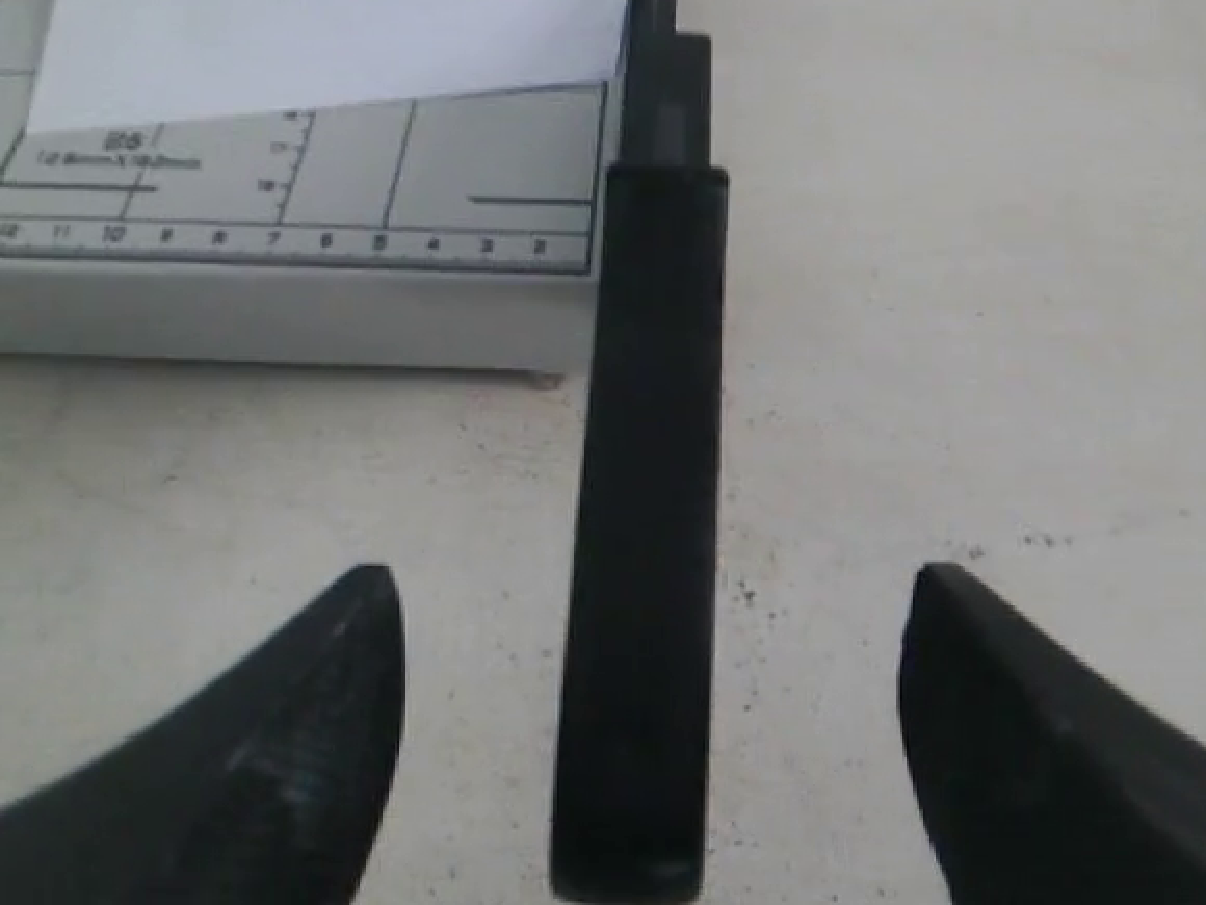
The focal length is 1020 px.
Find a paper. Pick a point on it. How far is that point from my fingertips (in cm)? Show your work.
Where the fingertips would meet: pixel (657, 635), depth ≈ 12.0 cm
Paper: pixel (196, 11), depth ≈ 23.4 cm
Ahead = object depth - fingertip depth = 23.4 - 12.0 = 11.4 cm
Right of the fingertips ≈ -10.5 cm
Down from the fingertips ≈ -11.1 cm
Total distance = sqrt(ahead^2 + right^2 + down^2) = sqrt(11.4^2 + (-10.5)^2 + (-11.1)^2) = 19.1 cm
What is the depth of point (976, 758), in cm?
9.7
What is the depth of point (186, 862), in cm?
6.5
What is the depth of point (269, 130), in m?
0.213
